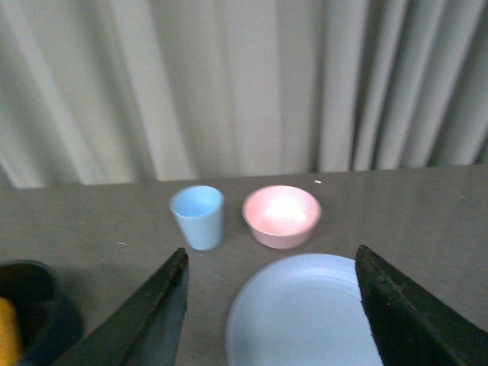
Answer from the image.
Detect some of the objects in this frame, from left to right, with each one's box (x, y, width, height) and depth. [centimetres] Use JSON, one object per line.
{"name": "light blue cup", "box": [170, 185, 54, 66], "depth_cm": 50.3}
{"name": "light blue plate", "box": [226, 254, 156, 112], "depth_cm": 39.0}
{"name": "pink bowl", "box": [242, 185, 79, 64], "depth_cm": 54.1}

